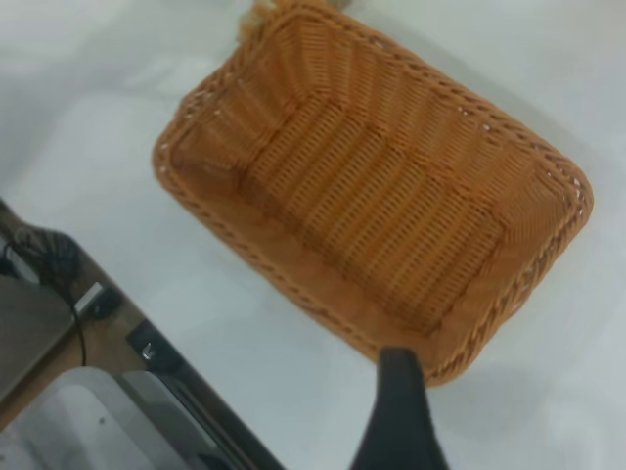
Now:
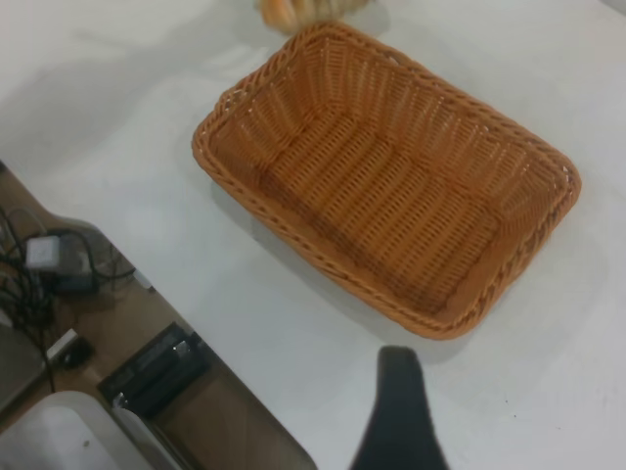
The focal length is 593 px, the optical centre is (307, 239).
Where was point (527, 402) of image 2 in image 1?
[529, 433]
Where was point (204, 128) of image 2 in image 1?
[164, 141]
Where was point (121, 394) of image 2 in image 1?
[149, 344]
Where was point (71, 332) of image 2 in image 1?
[97, 285]
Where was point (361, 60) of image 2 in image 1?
[343, 44]
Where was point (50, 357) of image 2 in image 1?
[79, 311]
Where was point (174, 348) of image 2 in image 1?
hidden
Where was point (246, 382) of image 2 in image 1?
[230, 408]
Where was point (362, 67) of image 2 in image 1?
[344, 52]
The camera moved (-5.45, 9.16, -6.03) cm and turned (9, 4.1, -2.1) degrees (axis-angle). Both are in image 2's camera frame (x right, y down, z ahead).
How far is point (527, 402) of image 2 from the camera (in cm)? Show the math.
In image 1: (529, 433)
Lens distortion: small
Without the rotation = (529, 433) rotated by (-9, -4.1, 2.1) degrees = (486, 544)
Disparity in y = 544 − 402 = 142 px
Pixels from centre = 544 − 239 = 305 px
Depth = (focal length × move down − pixels from centre × move ahead) / disparity = (593 × 9.16 − 305 × (-6.03)) / 142 = (5431.88 − (-1839.15)) / 142 = 7271.03 / 142 = 51.2 cm
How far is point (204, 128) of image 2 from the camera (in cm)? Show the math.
In image 1: (164, 141)
Lens distortion: small
Without the rotation = (164, 141) rotated by (-9, -4.1, 2.1) degrees = (123, 228)
Disparity in y = 228 − 128 = 100 px
Pixels from centre = 228 − 239 = -11 px
Depth = (focal length × move down − pixels from centre × move ahead) / disparity = (593 × 9.16 − (-11) × (-6.03)) / 100 = (5431.88 − 66.33) / 100 = 5365.55 / 100 = 53.7 cm
